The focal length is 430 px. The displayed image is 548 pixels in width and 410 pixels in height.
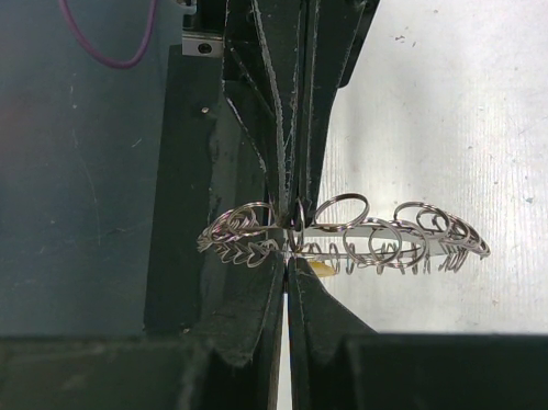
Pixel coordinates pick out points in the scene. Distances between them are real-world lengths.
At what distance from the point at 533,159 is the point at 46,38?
615 millimetres

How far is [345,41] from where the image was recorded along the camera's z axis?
0.15 meters

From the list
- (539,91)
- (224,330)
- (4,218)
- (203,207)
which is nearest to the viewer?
(224,330)

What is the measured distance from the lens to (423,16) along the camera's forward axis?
1.390ft

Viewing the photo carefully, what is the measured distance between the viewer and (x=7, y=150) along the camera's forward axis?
59.3 cm

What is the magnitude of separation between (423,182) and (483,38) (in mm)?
148

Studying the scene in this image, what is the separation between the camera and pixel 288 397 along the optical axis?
408 mm

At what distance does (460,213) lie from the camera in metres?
0.38

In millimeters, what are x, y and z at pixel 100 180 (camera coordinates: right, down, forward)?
(-208, -29, 529)

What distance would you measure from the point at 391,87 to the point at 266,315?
0.38 m

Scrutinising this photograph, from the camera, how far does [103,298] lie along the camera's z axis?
1.638ft

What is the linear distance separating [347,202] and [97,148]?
319mm

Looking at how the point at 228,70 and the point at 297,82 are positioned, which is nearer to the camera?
the point at 297,82

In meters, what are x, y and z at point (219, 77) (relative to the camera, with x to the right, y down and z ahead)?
(-0.061, -0.143, 0.490)

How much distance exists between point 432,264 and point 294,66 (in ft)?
0.95

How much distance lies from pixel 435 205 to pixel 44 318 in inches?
18.28

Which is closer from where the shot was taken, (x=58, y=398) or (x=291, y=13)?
(x=58, y=398)

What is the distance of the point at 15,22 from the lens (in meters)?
0.63

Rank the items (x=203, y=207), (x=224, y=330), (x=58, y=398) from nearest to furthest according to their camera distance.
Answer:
1. (x=58, y=398)
2. (x=224, y=330)
3. (x=203, y=207)

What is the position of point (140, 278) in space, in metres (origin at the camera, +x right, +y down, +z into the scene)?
(-0.149, 0.083, 0.487)

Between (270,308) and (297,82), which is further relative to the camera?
(297,82)

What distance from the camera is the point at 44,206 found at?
0.55 metres

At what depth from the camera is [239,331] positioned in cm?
8.3
